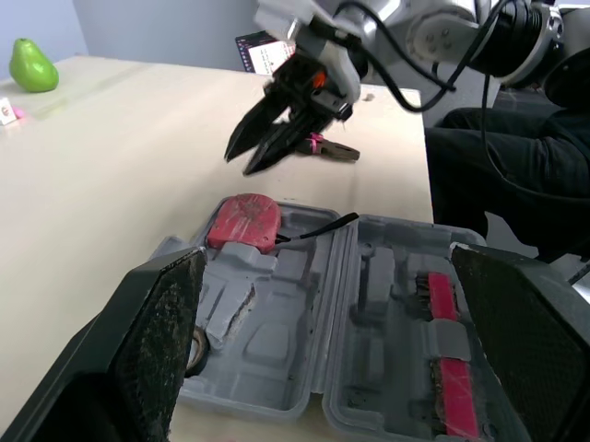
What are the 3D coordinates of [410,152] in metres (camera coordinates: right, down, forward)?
(0.148, -0.093, 0.471)

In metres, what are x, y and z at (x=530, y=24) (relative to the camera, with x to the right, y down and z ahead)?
(0.181, -0.155, 0.278)

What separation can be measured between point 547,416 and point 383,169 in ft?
1.277

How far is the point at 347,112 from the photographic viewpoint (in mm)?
277

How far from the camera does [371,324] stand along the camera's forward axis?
0.798 ft

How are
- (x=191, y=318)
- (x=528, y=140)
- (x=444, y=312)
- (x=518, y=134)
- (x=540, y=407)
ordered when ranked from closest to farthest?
(x=540, y=407) → (x=191, y=318) → (x=444, y=312) → (x=528, y=140) → (x=518, y=134)

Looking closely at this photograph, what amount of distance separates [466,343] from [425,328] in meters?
0.026

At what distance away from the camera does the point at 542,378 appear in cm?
6.6

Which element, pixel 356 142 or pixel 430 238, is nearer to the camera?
pixel 430 238

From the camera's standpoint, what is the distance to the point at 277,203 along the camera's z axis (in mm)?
349

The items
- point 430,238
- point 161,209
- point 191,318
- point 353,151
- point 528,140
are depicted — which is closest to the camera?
point 191,318

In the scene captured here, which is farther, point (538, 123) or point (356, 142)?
point (538, 123)

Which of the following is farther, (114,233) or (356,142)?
(356,142)

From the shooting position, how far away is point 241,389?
0.209 meters

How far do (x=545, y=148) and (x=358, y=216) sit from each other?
72.2 centimetres

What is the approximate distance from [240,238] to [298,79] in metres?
0.134

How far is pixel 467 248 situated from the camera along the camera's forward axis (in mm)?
97

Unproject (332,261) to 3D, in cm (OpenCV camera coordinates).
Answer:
(2.7, 2.9, 28.1)

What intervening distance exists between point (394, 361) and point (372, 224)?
132 millimetres

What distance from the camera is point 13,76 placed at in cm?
59.7

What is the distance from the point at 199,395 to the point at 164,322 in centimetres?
15.6

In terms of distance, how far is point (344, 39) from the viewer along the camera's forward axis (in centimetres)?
23.3

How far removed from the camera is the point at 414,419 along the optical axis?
0.198 metres
